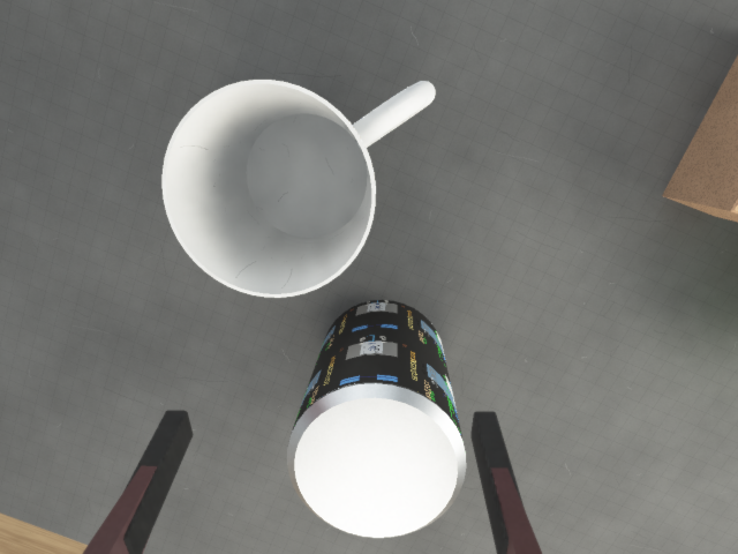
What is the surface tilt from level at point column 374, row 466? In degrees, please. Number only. 0
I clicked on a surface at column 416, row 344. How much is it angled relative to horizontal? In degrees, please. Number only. 90
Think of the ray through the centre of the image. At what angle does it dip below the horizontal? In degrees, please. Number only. 74
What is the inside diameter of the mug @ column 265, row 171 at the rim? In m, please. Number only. 0.082
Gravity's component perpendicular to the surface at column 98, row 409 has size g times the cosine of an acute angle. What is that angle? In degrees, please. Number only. 0
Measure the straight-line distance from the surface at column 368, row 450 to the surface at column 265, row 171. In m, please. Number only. 0.161
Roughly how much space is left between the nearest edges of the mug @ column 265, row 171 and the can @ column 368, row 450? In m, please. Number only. 0.037
